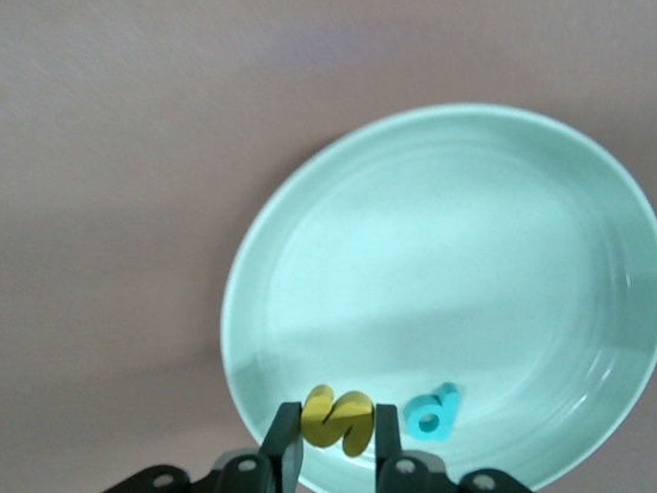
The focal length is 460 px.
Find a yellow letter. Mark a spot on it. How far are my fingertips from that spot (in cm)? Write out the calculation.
Where the fingertips would meet: at (340, 432), depth ≈ 16.4 cm
Yellow letter: at (326, 420), depth ≈ 14.8 cm
Ahead = object depth − fingertip depth = 14.8 − 16.4 = -1.6 cm
Right of the fingertips ≈ -0.3 cm
Down from the fingertips ≈ -1.0 cm
Total distance = √(ahead² + right² + down²) = √((-1.6)² + (-0.3)² + (-1.0)²) = 1.9 cm
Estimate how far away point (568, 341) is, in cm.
23.1
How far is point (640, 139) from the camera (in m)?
0.207
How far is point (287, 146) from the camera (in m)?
0.195
